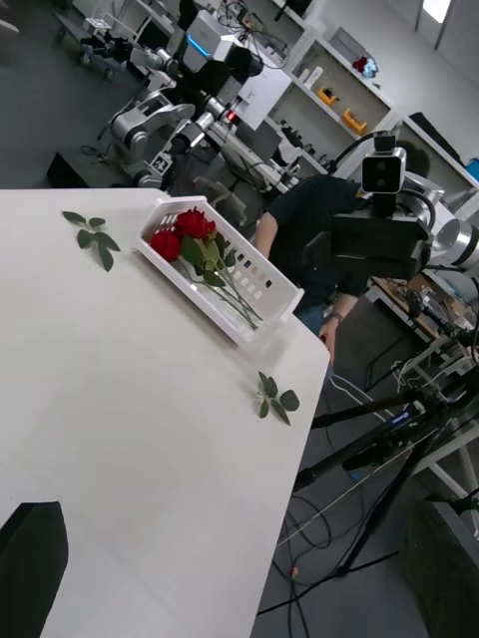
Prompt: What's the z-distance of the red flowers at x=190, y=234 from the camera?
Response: That's 85.0cm.

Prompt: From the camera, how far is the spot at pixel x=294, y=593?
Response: Roughly 144.8cm.

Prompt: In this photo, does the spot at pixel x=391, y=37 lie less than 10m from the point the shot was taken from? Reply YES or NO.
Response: YES

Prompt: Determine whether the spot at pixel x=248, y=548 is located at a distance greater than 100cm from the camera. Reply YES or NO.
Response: NO

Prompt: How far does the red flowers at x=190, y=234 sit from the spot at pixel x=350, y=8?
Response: About 574.0cm, straight-line.

